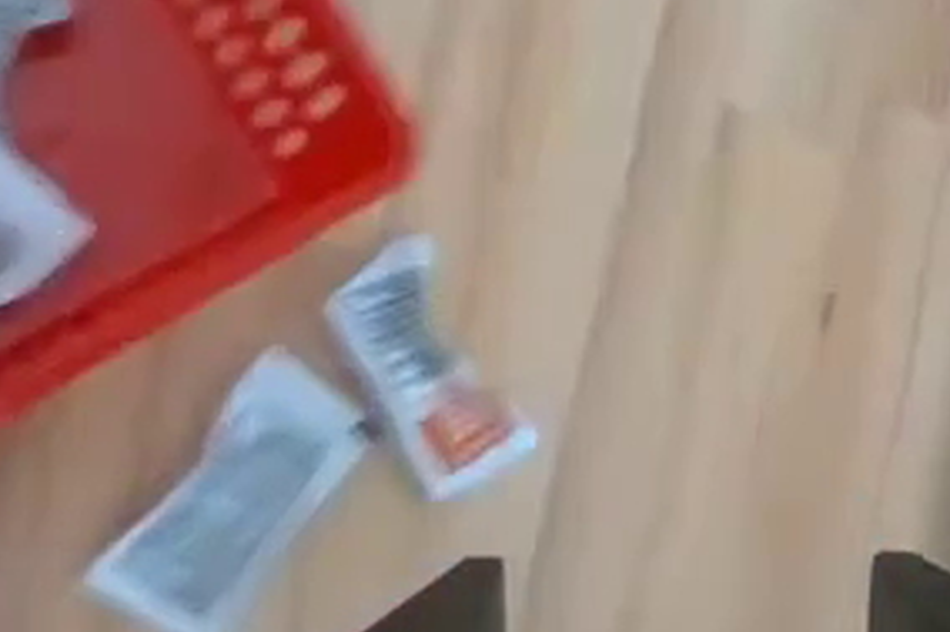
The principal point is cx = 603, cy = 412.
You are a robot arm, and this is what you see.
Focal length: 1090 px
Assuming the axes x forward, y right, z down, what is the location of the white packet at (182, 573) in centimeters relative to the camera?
(23.2, -8.9, 3.4)
